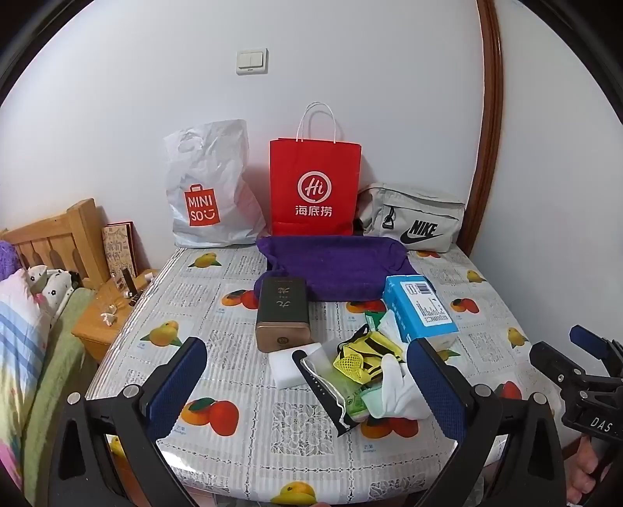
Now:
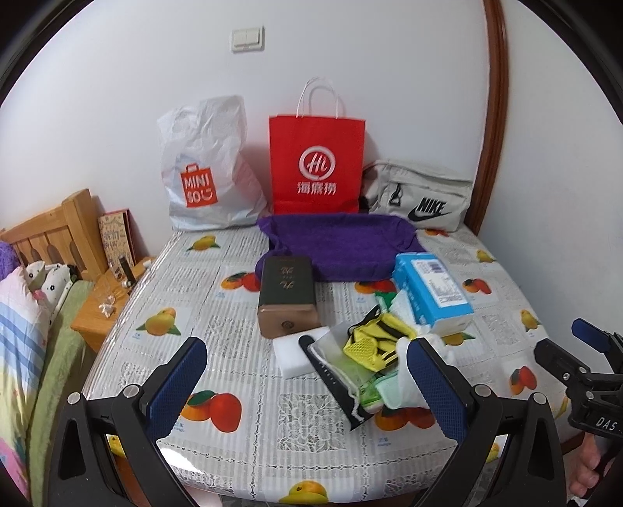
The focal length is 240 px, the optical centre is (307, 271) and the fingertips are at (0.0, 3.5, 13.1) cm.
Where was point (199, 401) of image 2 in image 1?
[200, 407]
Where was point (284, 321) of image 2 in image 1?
[280, 337]
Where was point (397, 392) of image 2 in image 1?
[381, 404]
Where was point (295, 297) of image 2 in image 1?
[290, 315]
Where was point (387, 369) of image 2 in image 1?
[372, 382]
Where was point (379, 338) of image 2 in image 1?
[365, 354]
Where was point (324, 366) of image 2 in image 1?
[315, 378]
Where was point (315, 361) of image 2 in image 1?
[306, 374]
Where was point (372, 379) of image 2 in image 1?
[358, 391]
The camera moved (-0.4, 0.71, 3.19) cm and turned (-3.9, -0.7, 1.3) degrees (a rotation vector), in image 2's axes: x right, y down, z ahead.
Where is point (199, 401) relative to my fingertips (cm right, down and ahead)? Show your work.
Match in image 1: (200, 407)
Lens distortion: too large to triangulate
Estimated depth ≈ 25.2 cm
Right of the camera ≈ -13.8 cm
Down from the camera ≈ 16.7 cm
Offset = (right, down, depth) - fingertips = (-13.8, 16.7, 25.2) - (0.0, 3.5, 13.1) = (-13.8, 13.2, 12.1) cm
If I closed now, would that point be between the fingertips? no
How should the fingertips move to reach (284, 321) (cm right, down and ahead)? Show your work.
Match in image 1: (280, 337)
Lens distortion: small
Corrected for the turn = (280, 337) rotated by (3.9, 0.7, -1.3) degrees = (285, 320)
Parallax in x = 285 - 284 = 1 px, too small to triangulate
Estimated depth ≈ 31.9 cm
Right of the camera ≈ -3.1 cm
Down from the camera ≈ 6.9 cm
Offset = (right, down, depth) - fingertips = (-3.1, 6.9, 31.9) - (0.0, 3.5, 13.1) = (-3.1, 3.4, 18.8) cm
If I closed now, would that point be between the fingertips? no
